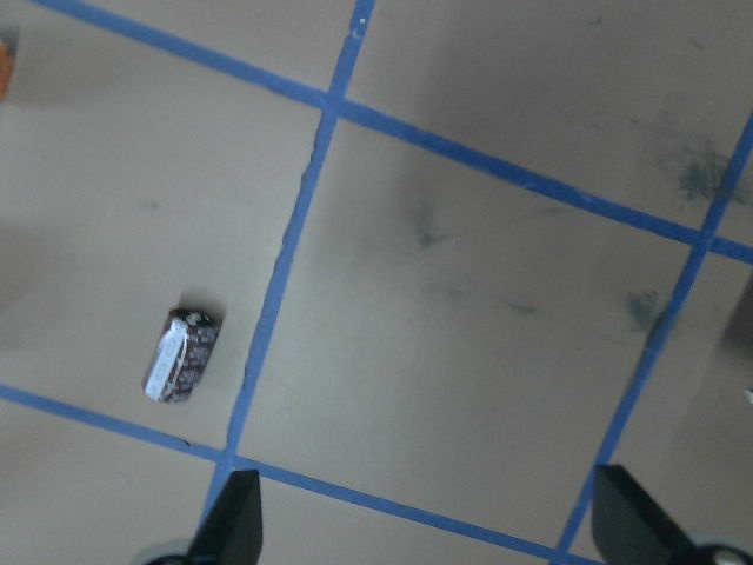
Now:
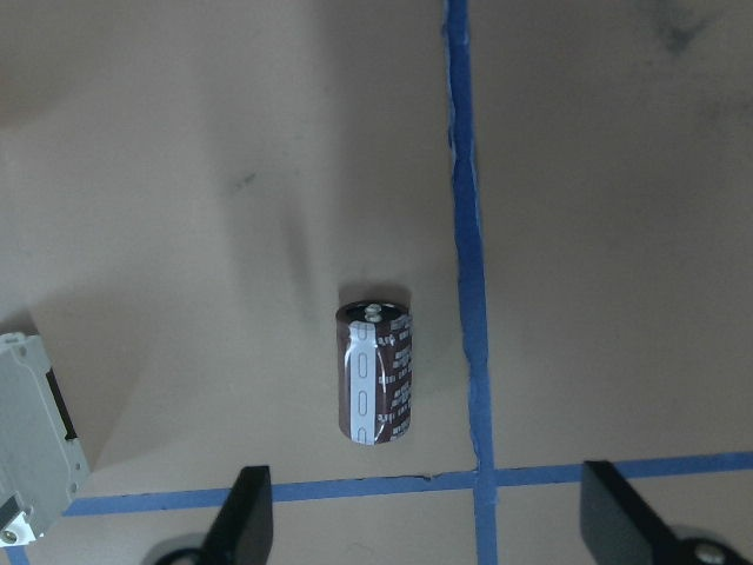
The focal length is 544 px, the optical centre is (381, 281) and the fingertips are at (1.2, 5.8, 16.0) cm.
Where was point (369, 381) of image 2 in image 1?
[171, 359]
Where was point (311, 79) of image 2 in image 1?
[216, 167]
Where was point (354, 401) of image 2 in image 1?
[156, 369]
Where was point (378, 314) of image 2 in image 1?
[195, 320]
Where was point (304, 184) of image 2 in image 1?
[186, 223]
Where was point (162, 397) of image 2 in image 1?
[32, 317]
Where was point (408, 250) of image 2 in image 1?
[235, 289]
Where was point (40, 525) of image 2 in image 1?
out of view
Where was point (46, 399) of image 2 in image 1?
out of view
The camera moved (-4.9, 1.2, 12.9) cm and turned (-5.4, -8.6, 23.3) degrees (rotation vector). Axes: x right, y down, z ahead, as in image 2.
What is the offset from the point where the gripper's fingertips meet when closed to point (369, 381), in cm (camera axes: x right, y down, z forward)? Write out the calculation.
Match in image 1: (171, 359)
Lens distortion: small
Corrected for the turn = (171, 359) rotated by (5.4, 8.6, -23.3) degrees = (295, 363)
Disparity in x = 295 − 369 = -74 px
Pixels from centre = 295 − 381 = -86 px
Depth = (focal length × move right − pixels from centre × move ahead) / disparity = (544 × (-4.9) − (-86) × 12.9) / (-74) = (-2665.6 − (-1109.4)) / (-74) = -1556.2 / (-74) = 21.0 cm
Right of the camera = (x − centre x) × depth / focal length = (369 − 381) × 21.0 / 544 = -0.5 cm
Down from the camera = (y − centre y) × depth / focal length = (381 − 281) × 21.0 / 544 = 3.9 cm
Offset = (right, down, depth) − fingertips = (-0.5, 3.9, 21.0) − (1.2, 5.8, 16.0) = (-1.7, -1.9, 5.0) cm
Between the fingers? no
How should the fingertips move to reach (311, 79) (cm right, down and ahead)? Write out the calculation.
Match in image 1: (216, 167)
Lens distortion: small
Corrected for the turn = (216, 167) rotated by (5.4, 8.6, -23.3) degrees = (257, 177)
Disparity in y = 177 − 79 = 98 px
Pixels from centre = 177 − 281 = -104 px
Depth = (focal length × move down − pixels from centre × move ahead) / disparity = (544 × 1.2 − (-104) × 12.9) / 98 = (652.8 − (-1341.6)) / 98 = 1994.4 / 98 = 20.4 cm
Right of the camera = (x − centre x) × depth / focal length = (311 − 381) × 20.4 / 544 = -2.6 cm
Down from the camera = (y − centre y) × depth / focal length = (79 − 281) × 20.4 / 544 = -7.6 cm
Offset = (right, down, depth) − fingertips = (-2.6, -7.6, 20.4) − (1.2, 5.8, 16.0) = (-3.8, -13.4, 4.4) cm
Between the fingers? no
